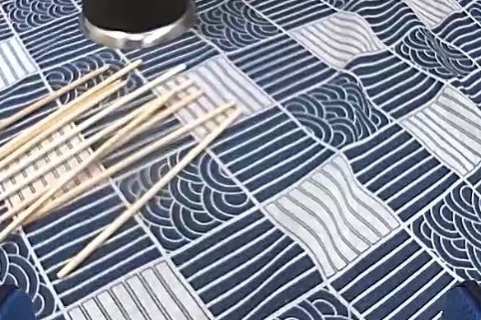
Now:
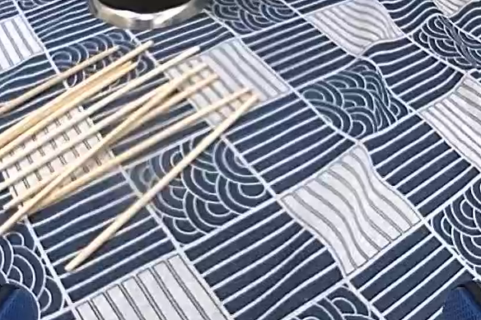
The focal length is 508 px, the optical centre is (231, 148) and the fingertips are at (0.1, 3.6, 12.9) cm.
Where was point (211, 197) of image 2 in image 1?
[196, 206]
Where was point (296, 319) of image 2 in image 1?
out of view
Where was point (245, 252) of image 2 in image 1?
[228, 258]
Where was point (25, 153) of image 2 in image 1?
[19, 167]
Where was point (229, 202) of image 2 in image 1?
[213, 211]
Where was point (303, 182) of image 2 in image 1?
[285, 190]
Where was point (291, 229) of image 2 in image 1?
[273, 235]
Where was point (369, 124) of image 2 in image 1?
[349, 134]
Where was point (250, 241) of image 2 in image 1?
[234, 247]
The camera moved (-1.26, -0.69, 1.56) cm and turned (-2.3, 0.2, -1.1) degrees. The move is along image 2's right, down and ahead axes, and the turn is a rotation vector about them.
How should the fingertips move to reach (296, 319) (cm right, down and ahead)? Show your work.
In image 1: out of view, so can't triangulate
Depth by eye: about 28.0 cm
Right of the camera: about 3.7 cm
Down from the camera: about 9.9 cm
Offset = (right, down, depth) - fingertips = (3.7, 9.9, 28.0) - (0.1, 3.6, 12.9) = (3.6, 6.3, 15.1) cm
Between the fingers? no
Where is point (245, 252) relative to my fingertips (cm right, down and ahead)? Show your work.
In image 1: (228, 258)
Lens distortion: small
Corrected for the turn = (228, 258) rotated by (2.3, -0.2, 1.1) degrees = (224, 237)
Parallax in x = 224 - 245 = -21 px
Pixels from centre = 224 - 231 = -7 px
Depth = (focal length * move right - pixels from centre * move ahead) / parallax = (508 * (-1.26) - (-7) * 1.56) / (-21) = (-640.08 - (-10.92)) / (-21) = -629.16 / (-21) = 30.0 cm
Right of the camera: about 0.8 cm
Down from the camera: about 6.3 cm
Offset = (right, down, depth) - fingertips = (0.8, 6.3, 30.0) - (0.1, 3.6, 12.9) = (0.7, 2.7, 17.1) cm
Between the fingers? no
